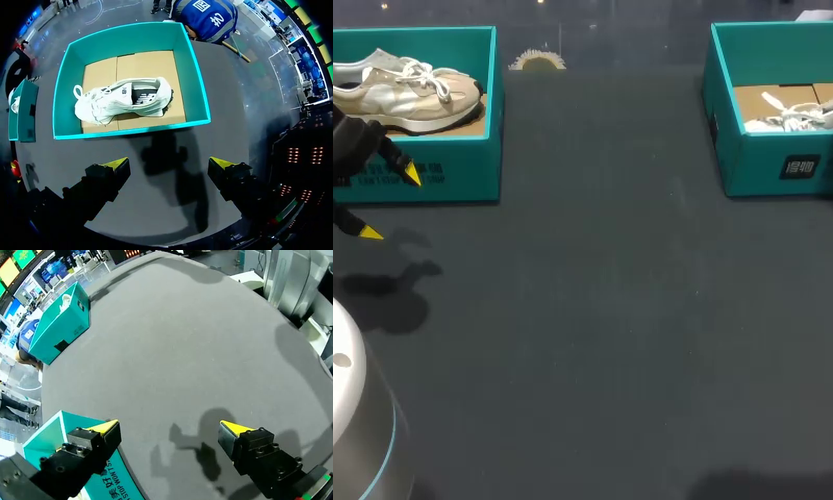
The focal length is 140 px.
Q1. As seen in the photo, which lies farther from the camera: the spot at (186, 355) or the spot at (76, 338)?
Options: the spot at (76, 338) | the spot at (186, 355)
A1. the spot at (76, 338)

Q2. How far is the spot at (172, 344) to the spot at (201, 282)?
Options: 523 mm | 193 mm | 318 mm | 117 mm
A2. 318 mm

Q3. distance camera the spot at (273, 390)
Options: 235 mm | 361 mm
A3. 235 mm

